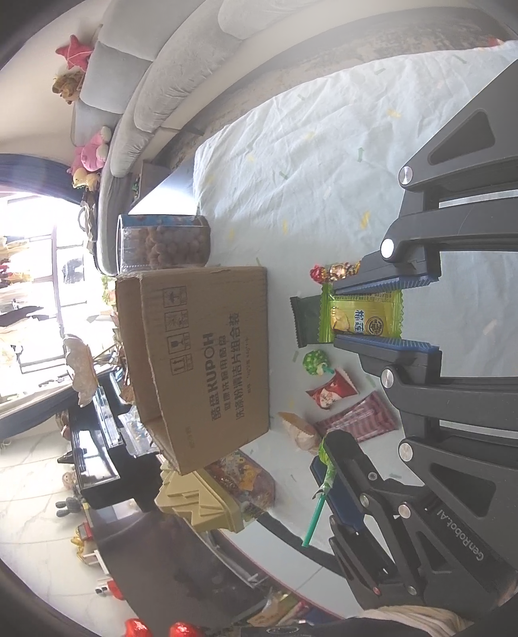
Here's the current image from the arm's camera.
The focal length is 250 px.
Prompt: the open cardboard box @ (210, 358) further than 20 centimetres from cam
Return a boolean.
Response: true

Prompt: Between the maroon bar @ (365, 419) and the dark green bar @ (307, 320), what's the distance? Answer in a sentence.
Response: They're about 11.5 centimetres apart.

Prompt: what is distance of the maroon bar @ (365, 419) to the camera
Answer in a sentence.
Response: The depth is 21.1 centimetres.

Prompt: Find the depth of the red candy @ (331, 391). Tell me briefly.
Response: Approximately 22.3 centimetres.

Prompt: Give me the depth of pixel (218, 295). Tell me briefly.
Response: Somewhere near 23.6 centimetres.

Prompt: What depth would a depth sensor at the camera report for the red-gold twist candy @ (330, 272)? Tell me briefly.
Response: 20.6 centimetres, roughly.

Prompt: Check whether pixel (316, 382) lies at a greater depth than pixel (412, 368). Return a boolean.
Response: true

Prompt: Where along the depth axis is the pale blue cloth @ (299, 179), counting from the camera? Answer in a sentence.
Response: It's about 22.8 centimetres away.

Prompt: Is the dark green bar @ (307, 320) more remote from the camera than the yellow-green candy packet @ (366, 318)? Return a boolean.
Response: true

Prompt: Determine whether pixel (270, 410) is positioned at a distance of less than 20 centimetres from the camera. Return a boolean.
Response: false

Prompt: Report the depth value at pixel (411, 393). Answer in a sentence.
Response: That's 6.4 centimetres.

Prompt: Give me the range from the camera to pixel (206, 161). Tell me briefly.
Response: Approximately 32.4 centimetres.

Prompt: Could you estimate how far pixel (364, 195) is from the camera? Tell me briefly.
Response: Around 18.4 centimetres.

